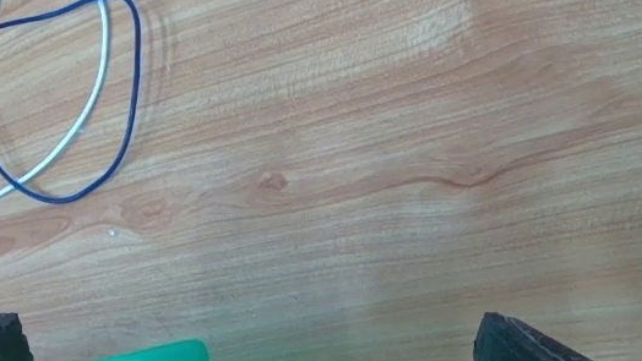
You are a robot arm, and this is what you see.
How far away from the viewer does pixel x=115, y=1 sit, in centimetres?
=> 28.0 cm
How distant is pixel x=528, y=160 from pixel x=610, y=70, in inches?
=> 1.2 in
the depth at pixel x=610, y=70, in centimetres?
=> 20.9 cm
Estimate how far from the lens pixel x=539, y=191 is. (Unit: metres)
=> 0.212 m
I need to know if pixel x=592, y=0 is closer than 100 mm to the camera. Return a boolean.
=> false
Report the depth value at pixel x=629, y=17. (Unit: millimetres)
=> 209 mm
